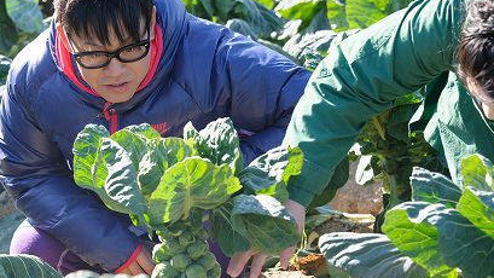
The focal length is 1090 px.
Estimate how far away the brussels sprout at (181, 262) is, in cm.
229.9
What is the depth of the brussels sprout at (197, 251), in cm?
231.2
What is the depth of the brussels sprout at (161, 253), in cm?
234.4
